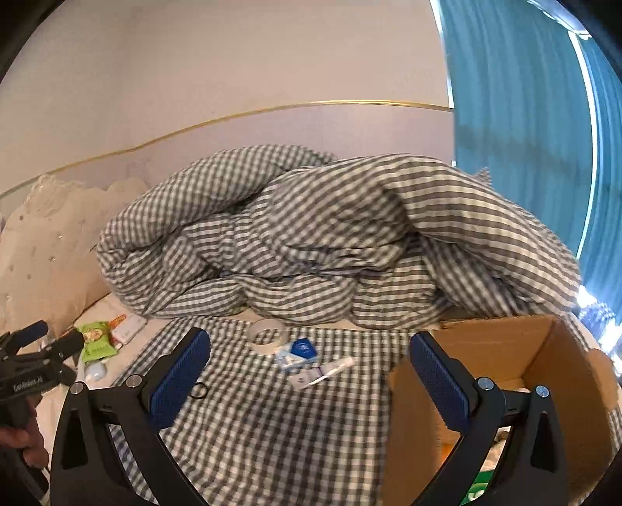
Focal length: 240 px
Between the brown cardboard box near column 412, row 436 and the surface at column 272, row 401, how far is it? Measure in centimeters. Straight line: 23.9 cm.
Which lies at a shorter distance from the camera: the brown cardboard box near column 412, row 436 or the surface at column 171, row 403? That would be the surface at column 171, row 403.
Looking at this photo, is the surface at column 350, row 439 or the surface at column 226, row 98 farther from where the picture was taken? The surface at column 226, row 98 is the farther one.
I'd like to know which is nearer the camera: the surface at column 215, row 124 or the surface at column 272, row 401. The surface at column 272, row 401 sits closer.
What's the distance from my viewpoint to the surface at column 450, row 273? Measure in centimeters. Approximately 36.6 cm.
